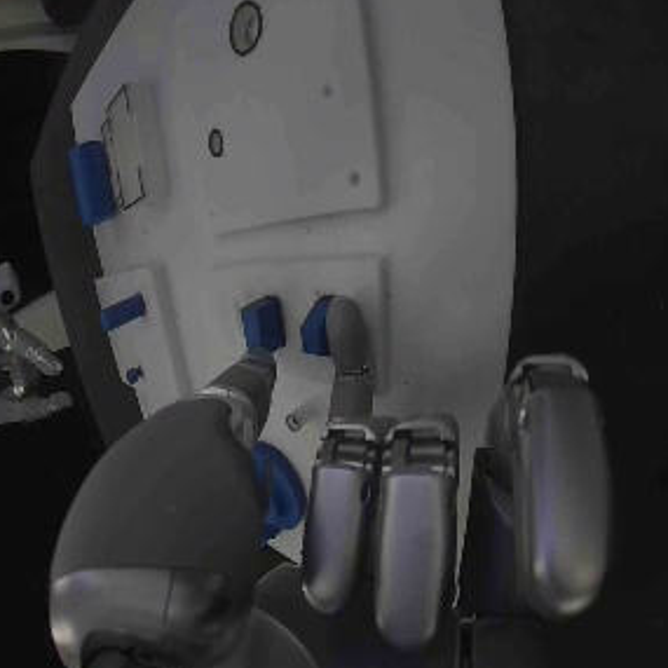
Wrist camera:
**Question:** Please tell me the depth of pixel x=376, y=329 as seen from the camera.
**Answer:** Depth: 13.7 cm.

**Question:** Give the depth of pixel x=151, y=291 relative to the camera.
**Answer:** I'd estimate 22.5 cm.

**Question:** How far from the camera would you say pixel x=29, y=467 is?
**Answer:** It's 89.3 cm away.

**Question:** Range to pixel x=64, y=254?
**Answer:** 40.3 cm, roughly.

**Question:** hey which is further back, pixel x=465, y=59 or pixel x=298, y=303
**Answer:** The more distant is pixel x=298, y=303.

